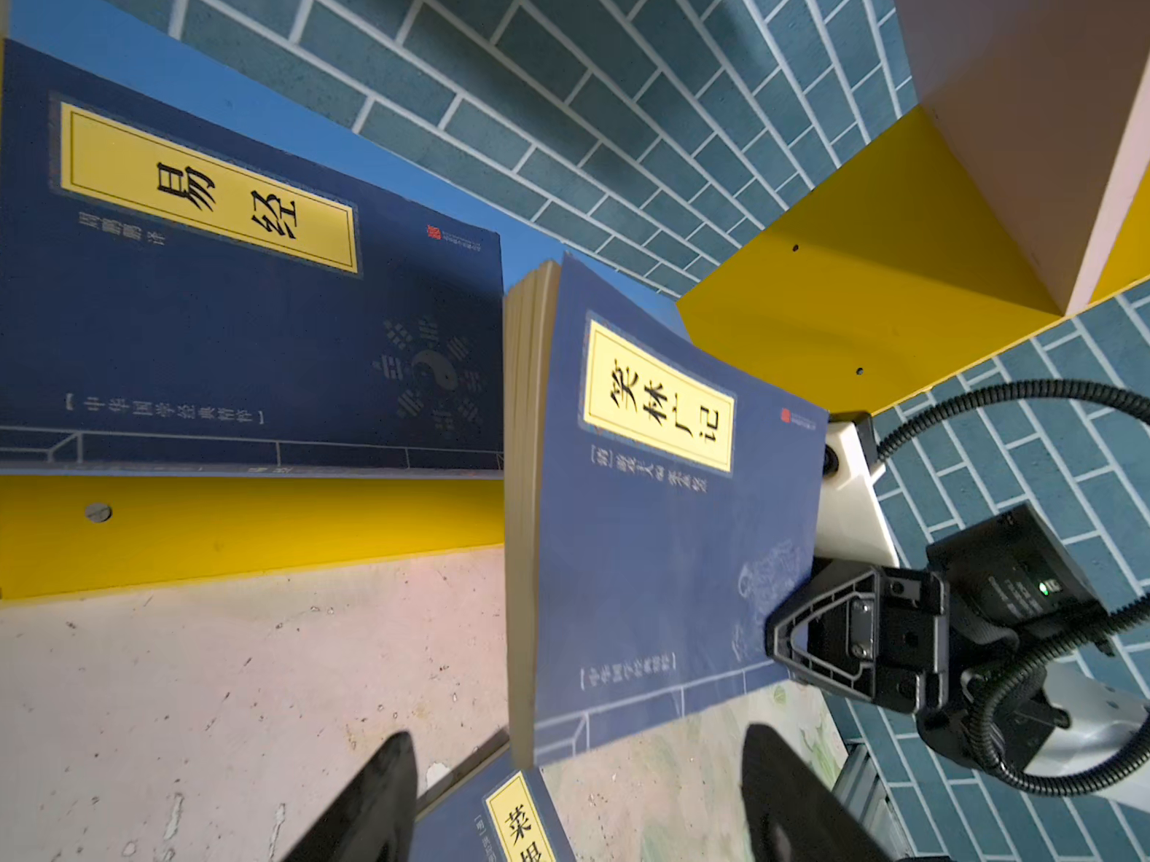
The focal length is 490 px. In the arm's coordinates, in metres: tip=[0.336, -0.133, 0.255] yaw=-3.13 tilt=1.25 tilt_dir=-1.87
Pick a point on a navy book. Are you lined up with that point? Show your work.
Navy book: pixel (662, 459)
Spot straight below the gripper: (224, 826)
Error right in the image ≈ 0.042 m
Error up in the image ≈ 0.089 m
Image right, in the arm's axes = (cos(yaw), sin(yaw)) = (cos(-3.13), sin(-3.13)) = (-1.000, -0.012)
Image up, in the arm's axes = (-sin(yaw), cos(yaw)) = (0.012, -1.000)
Move = error right × image right + error up × image up = 0.042 × (-1.000, -0.012) + 0.089 × (0.012, -1.000) = (-0.041, -0.090) m
New position = tip + move = (0.336, -0.133) + (-0.041, -0.090) = (0.295, -0.223) m
Distance to move = √((-0.041)² + (-0.090)²) = 0.099 m
Lined up (within 0.02 m)? 0.099 ≥ 0.02, so no
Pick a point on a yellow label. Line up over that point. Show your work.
Yellow label: pixel (127, 167)
Spot straight below the gripper: (224, 826)
Error right in the image ≈ -0.130 m
Error up in the image ≈ 0.157 m
Image right, in the arm's axes = (cos(yaw), sin(yaw)) = (cos(-3.13), sin(-3.13)) = (-1.000, -0.012)
Image up, in the arm's axes = (-sin(yaw), cos(yaw)) = (0.012, -1.000)
Move = error right × image right + error up × image up = -0.130 × (-1.000, -0.012) + 0.157 × (0.012, -1.000) = (0.132, -0.155) m
New position = tip + move = (0.336, -0.133) + (0.132, -0.155) = (0.468, -0.288) m
Distance to move = √(0.132² + (-0.155)²) = 0.204 m
Lined up to begin with (within 0.02 m)? 0.204 ≥ 0.02, so no
